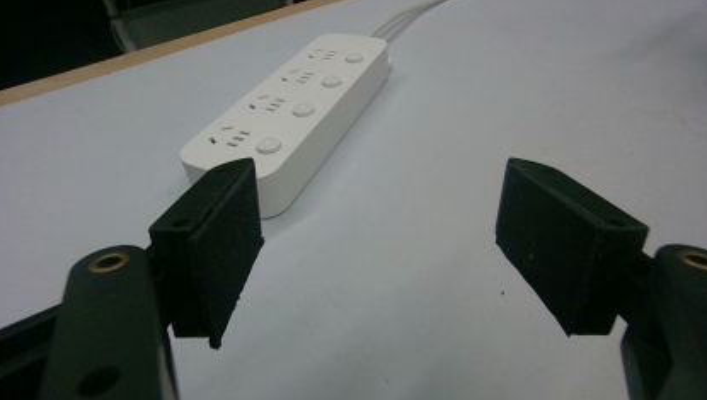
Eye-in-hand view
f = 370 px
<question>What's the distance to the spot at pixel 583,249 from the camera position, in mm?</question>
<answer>75 mm.</answer>
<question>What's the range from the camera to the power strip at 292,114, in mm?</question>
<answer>246 mm.</answer>
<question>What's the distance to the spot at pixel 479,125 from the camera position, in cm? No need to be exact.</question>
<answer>28 cm.</answer>
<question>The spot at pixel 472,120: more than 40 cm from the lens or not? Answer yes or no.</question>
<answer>No.</answer>
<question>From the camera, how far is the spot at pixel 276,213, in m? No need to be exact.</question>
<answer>0.22 m.</answer>
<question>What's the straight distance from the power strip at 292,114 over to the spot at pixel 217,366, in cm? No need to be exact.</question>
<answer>16 cm.</answer>
